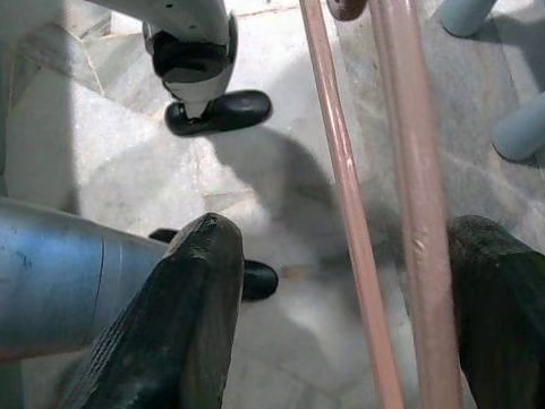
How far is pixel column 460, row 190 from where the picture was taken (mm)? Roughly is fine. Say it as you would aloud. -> seven hundred ninety-nine millimetres
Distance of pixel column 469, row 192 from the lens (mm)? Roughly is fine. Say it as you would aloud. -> seven hundred ninety-nine millimetres
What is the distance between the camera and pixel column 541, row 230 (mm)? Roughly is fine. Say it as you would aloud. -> seven hundred eighty-six millimetres
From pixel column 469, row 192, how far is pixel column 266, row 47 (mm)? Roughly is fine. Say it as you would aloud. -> four hundred fifty-four millimetres
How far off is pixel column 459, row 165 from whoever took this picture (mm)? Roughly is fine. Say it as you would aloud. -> eight hundred six millimetres
